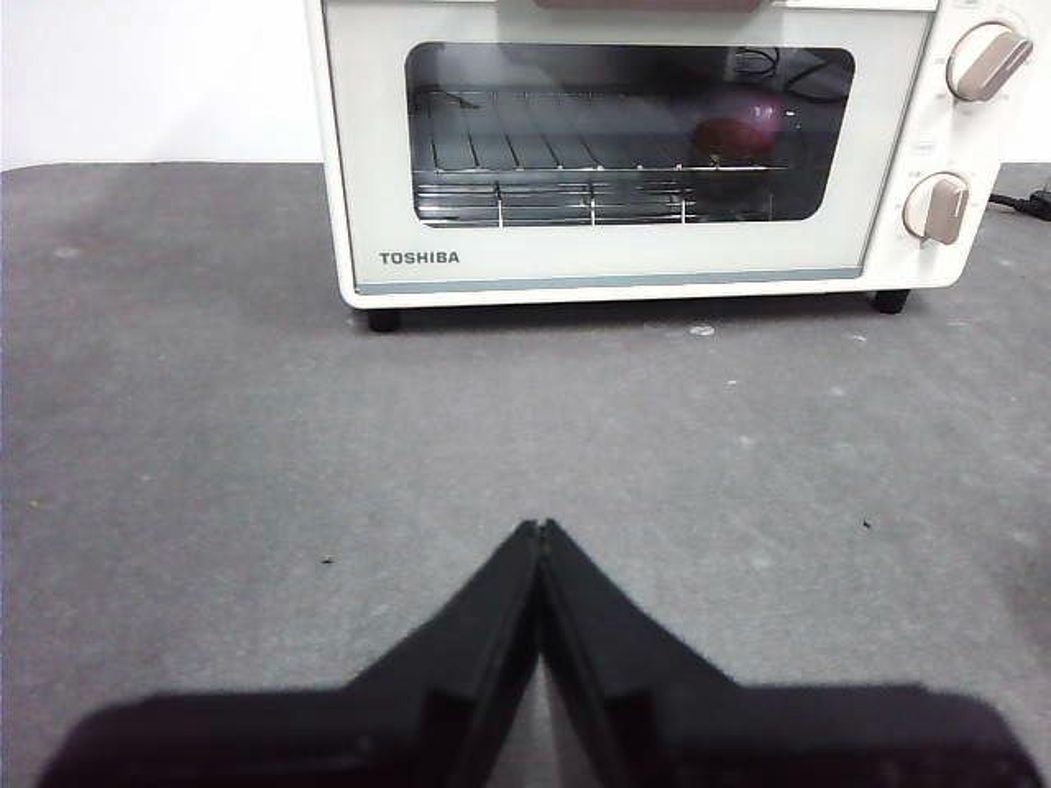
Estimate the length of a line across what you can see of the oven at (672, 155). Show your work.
True size ≈ 35.0 cm
Edge pixels: (325, 155), (997, 155)
Size in the image = 997 - 325 = 672 px
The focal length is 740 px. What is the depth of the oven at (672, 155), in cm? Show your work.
Distance = focal length · true size / size in the image = 740 · 35.0 / 672 = 38.5 cm
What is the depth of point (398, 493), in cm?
31.9
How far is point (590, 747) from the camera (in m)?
0.082
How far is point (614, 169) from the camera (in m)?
0.385
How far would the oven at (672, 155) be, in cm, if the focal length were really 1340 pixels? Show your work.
Distance = focal length · true size / size in the image = 1340 · 35.0 / 672 = 69.8 cm
